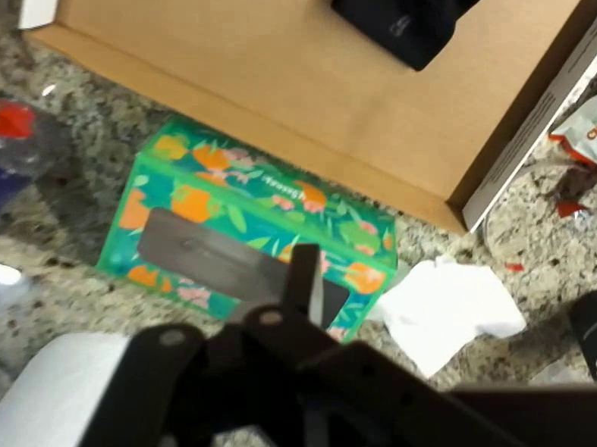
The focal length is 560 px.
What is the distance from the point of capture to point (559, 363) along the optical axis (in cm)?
60.7

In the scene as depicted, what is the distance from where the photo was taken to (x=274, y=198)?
1.527 feet

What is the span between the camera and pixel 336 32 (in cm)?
45.0

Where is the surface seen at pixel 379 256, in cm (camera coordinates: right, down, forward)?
(6.9, 2.8, 46.8)

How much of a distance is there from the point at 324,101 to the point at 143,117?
163mm

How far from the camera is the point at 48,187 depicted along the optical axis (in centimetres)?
55.6

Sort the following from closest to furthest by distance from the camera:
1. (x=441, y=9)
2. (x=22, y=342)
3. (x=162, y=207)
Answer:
(x=441, y=9)
(x=162, y=207)
(x=22, y=342)

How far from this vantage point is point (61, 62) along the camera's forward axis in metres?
0.503

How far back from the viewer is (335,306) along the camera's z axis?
1.584 feet

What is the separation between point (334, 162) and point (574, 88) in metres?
0.210

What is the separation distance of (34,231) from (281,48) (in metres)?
0.261

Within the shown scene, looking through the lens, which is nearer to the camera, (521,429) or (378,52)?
(521,429)

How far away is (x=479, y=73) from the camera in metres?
0.449

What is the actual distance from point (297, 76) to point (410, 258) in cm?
21.2

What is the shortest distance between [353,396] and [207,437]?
45mm

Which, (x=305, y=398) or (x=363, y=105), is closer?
(x=305, y=398)

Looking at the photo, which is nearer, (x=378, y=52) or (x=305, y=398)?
(x=305, y=398)

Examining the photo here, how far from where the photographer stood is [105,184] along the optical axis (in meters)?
0.559

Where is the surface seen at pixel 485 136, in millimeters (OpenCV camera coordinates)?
(166, -77, 477)

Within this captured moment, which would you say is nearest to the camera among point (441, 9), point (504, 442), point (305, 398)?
point (504, 442)

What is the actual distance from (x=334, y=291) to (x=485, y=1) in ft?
0.873

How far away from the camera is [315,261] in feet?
0.471

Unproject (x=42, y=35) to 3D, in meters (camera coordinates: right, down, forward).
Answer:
(-0.199, -0.148, 0.464)
